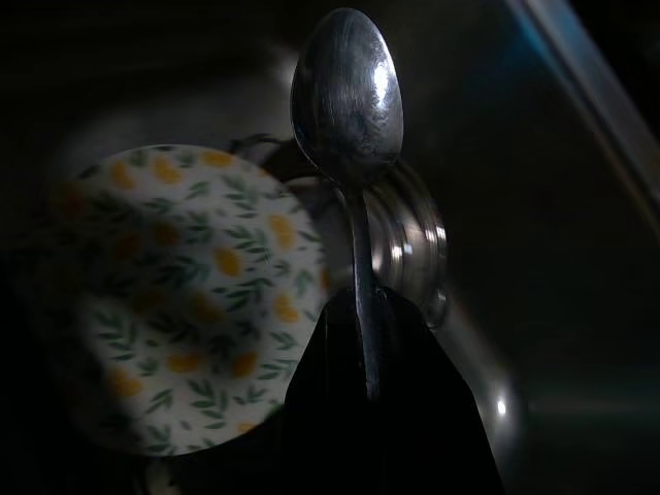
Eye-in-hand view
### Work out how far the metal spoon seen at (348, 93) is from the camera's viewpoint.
123 mm

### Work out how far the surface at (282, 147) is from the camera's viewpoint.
309 mm

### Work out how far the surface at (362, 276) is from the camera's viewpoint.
101 mm

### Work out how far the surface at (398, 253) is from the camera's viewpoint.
330 mm

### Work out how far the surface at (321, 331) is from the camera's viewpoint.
83 mm

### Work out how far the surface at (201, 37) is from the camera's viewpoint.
342 mm

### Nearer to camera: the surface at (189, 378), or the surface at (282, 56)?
the surface at (189, 378)

